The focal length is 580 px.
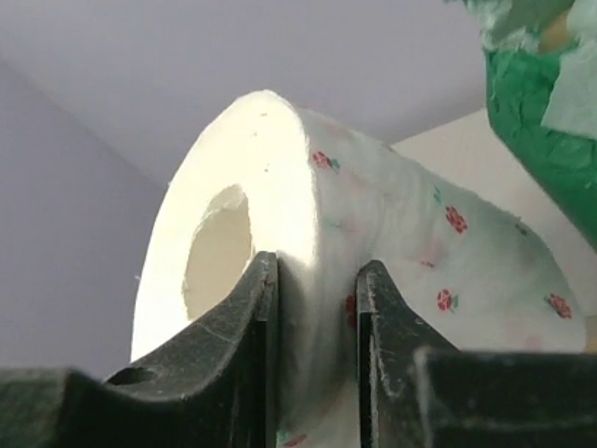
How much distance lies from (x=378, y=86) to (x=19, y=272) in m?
0.407

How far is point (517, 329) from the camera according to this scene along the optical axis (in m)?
0.175

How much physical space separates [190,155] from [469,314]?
0.354 ft

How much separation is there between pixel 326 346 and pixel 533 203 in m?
0.233

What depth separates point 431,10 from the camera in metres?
0.407

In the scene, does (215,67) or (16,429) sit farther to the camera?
(215,67)

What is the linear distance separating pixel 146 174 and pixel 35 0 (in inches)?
9.14

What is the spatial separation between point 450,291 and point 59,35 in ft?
1.797

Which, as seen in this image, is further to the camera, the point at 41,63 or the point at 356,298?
the point at 41,63

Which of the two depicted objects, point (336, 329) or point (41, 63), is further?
point (41, 63)

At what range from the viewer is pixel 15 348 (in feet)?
1.947

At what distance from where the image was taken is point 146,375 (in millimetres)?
75

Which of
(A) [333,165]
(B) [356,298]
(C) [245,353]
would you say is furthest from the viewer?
(A) [333,165]

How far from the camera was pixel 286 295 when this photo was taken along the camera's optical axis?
0.435ft

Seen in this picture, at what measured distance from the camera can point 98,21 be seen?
552 mm

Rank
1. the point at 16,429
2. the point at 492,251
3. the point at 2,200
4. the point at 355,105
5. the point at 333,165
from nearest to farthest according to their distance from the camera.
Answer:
the point at 16,429, the point at 333,165, the point at 492,251, the point at 355,105, the point at 2,200

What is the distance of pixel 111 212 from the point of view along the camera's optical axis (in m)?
0.681

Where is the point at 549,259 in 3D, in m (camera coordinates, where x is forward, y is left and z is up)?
(0.194, -0.088, -0.012)

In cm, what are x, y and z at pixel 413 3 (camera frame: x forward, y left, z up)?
(41.1, -8.5, 16.3)

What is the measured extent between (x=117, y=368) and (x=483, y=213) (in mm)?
561

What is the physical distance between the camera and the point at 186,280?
0.595ft

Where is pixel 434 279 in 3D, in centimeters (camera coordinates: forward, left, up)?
(15.9, -3.8, -1.6)

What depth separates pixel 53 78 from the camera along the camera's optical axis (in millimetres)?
638
